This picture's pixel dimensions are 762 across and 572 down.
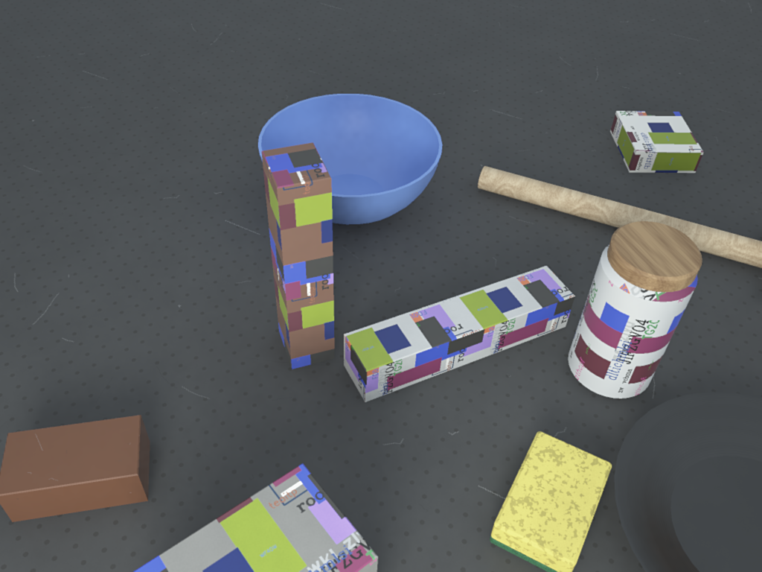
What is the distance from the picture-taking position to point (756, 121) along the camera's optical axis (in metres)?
0.916

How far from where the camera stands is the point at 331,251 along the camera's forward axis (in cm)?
53.0

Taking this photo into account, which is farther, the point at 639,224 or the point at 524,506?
the point at 639,224

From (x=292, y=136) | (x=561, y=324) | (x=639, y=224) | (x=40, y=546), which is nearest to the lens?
(x=40, y=546)

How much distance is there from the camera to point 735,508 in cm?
52.5

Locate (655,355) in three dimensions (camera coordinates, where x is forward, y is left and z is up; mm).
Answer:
(558, -212, -54)

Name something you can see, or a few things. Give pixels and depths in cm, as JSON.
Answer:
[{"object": "bowl", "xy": [362, 150], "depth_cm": 80.9}, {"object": "box", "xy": [301, 250], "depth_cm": 51.9}]

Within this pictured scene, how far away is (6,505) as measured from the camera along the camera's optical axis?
48.7cm

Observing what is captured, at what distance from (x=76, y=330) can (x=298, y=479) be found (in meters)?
0.309

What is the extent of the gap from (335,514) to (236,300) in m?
0.298

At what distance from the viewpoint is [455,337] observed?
0.585 m

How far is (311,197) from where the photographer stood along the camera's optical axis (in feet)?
1.606

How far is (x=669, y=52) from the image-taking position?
41.09 inches

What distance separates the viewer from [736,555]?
49.9cm

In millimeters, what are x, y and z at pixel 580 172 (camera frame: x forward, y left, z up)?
(824, -228, 130)

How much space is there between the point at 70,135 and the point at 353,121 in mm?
335

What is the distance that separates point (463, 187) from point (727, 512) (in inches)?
16.45

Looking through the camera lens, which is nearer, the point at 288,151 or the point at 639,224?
the point at 288,151
